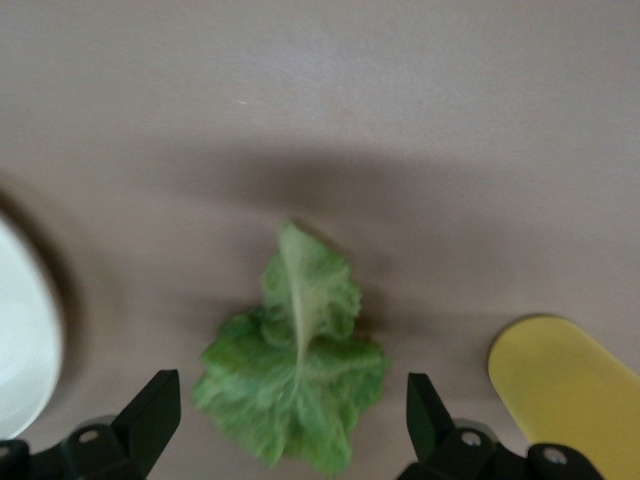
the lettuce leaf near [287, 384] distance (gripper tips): 0.079m
